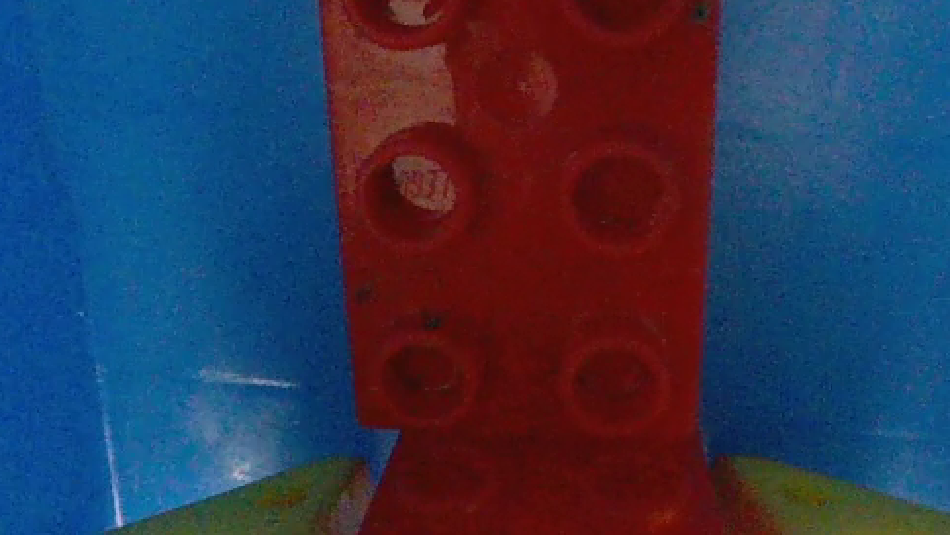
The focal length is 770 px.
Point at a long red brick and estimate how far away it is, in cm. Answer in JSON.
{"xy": [529, 122], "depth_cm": 6.4}
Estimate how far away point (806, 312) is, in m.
0.086
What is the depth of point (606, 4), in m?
0.062
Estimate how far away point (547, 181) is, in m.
0.066
